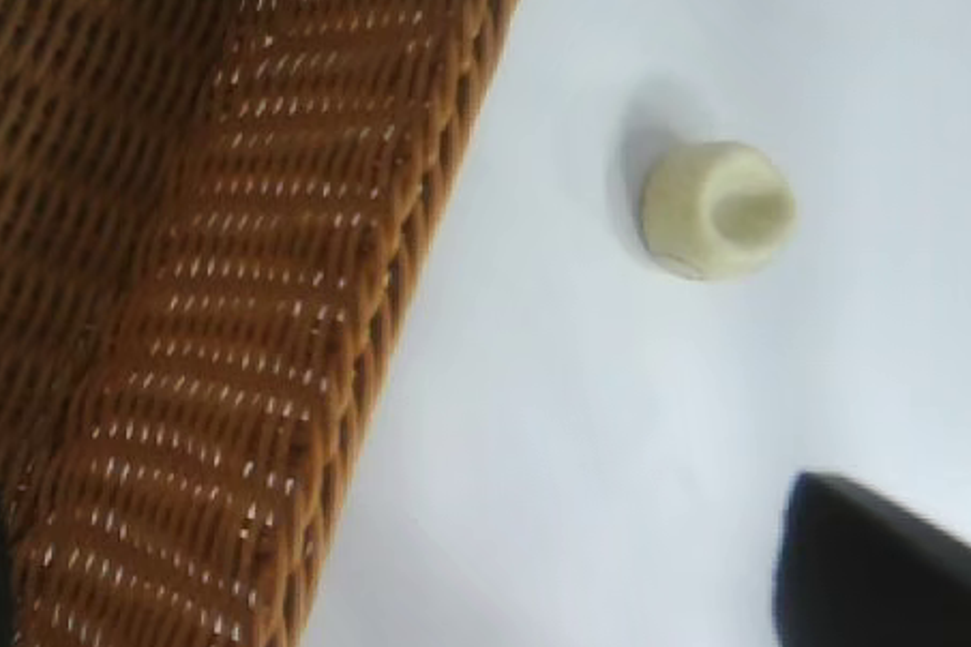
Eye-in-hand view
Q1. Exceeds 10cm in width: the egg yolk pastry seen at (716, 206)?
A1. No

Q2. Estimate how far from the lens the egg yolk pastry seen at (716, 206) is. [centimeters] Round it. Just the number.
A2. 42

